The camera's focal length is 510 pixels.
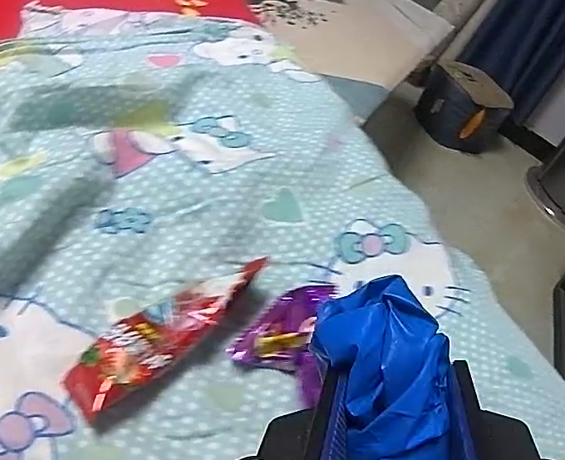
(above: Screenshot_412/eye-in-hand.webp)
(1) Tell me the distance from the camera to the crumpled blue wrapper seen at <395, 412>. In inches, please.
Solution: It's about 4.1 inches away.
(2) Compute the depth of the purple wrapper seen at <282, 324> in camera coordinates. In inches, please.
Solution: The depth is 9.0 inches.
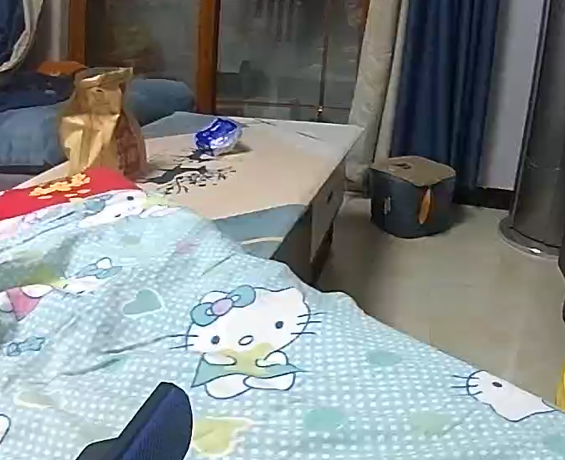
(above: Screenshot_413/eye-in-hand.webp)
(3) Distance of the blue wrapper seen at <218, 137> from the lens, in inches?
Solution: Its depth is about 52.1 inches.
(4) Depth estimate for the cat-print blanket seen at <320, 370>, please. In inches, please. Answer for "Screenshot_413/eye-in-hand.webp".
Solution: Roughly 12.1 inches.
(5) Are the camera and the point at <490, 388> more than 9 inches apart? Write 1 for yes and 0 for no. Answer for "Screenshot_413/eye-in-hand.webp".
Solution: 1
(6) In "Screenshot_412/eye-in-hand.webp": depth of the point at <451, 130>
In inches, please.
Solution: Depth: 69.0 inches.
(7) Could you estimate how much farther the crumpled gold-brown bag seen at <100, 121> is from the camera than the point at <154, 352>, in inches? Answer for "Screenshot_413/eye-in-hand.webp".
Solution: Looks like 27.8 inches.
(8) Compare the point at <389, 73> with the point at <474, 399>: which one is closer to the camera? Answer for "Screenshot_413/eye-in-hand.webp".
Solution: Closer: the point at <474, 399>
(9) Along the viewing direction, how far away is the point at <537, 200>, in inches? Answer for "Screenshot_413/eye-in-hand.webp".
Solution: 69.0 inches or so.
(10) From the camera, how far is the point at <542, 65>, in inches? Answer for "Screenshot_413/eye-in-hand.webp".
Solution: Maybe 64.1 inches.
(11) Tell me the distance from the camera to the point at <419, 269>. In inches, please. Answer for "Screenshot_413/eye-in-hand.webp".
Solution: It's 65.3 inches away.
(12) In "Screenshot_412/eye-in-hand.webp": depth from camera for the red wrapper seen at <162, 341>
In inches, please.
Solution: Around 8.0 inches.
